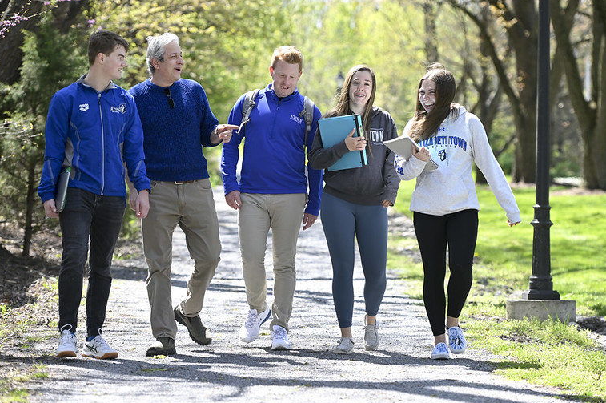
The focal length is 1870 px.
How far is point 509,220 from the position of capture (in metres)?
12.9

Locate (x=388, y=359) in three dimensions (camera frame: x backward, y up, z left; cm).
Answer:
(-1282, -108, -59)

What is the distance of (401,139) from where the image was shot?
12.2 meters

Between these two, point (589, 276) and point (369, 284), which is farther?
point (589, 276)

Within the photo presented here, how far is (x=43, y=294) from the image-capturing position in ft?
61.2

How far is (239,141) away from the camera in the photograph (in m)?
13.6

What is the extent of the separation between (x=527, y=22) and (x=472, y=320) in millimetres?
40157

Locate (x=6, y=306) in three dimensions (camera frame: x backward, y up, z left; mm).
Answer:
(-16764, -941, 2664)

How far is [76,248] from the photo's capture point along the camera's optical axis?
11843 millimetres

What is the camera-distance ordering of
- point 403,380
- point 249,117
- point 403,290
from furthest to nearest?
point 403,290, point 249,117, point 403,380

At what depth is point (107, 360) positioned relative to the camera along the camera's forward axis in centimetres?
1201

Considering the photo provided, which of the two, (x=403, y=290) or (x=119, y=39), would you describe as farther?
(x=403, y=290)

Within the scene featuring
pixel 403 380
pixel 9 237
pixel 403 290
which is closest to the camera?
pixel 403 380

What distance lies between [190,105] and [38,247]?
40.9 feet

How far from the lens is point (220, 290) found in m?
20.8

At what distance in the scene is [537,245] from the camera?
1738cm

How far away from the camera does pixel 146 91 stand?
1277 cm

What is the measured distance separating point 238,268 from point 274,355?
40.6ft

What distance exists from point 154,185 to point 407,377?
8.14ft

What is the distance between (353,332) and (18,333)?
115 inches

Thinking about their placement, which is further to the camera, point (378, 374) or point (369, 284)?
point (369, 284)

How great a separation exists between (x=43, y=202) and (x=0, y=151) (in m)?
8.65

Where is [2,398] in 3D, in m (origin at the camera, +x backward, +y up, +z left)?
(-9.30, -0.98, 1.49)
